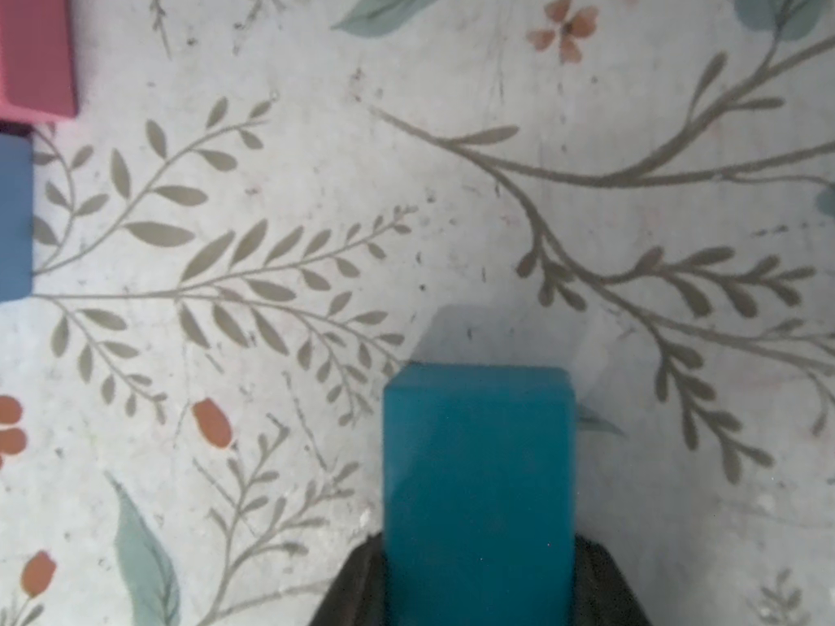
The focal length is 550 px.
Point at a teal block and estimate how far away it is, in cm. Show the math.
Pixel: (479, 426)
Edge pixels: (387, 562), (572, 562)
Span in pixels = 572 - 387 = 185 px
True span ~ 2.8 cm
Depth = focal length * true span / span in pixels = 550 * 2.8 / 185 = 8.3 cm
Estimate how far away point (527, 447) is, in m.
0.081
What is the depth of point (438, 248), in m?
0.097
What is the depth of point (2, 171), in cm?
9.9
